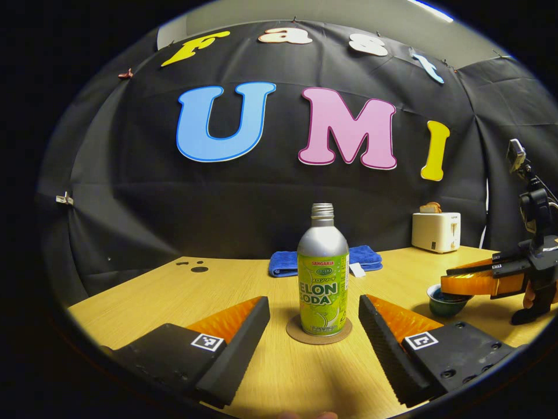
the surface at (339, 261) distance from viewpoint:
18 cm.
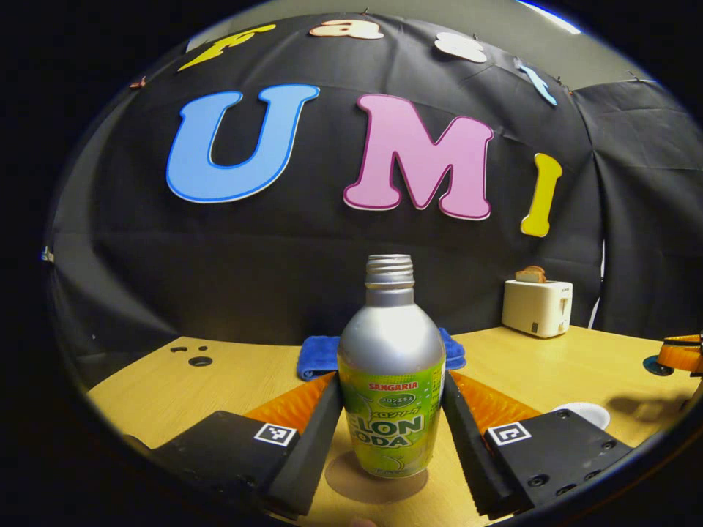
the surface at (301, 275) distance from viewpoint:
44 cm.
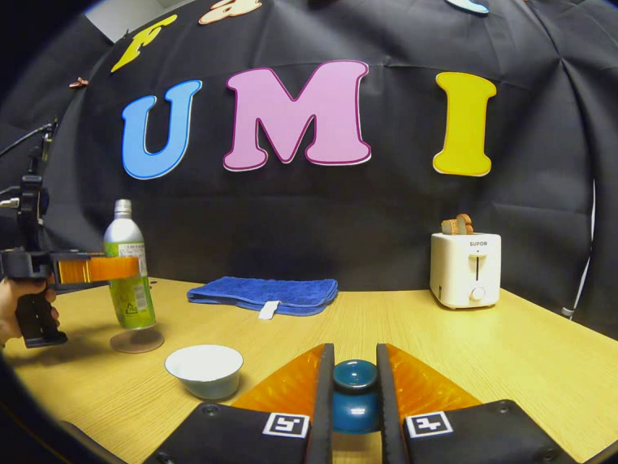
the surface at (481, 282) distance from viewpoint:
38 cm.
